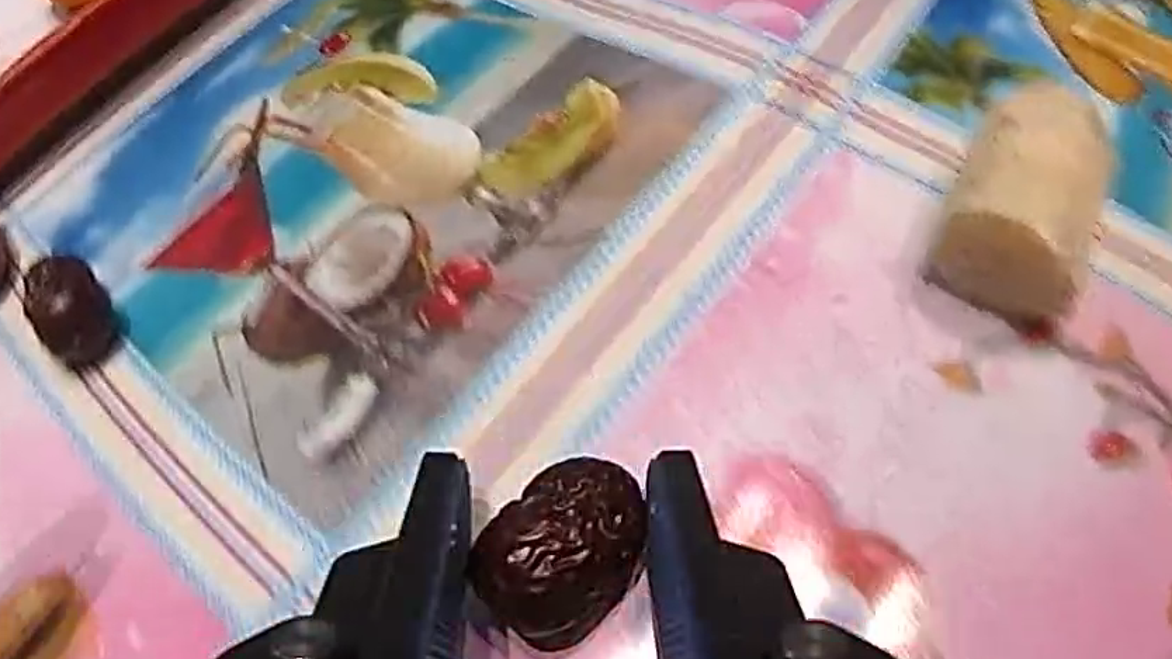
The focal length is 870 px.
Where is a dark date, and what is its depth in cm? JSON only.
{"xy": [561, 550], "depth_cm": 11.1}
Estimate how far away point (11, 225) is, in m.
0.19
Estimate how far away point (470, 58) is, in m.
0.20
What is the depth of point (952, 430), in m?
0.13
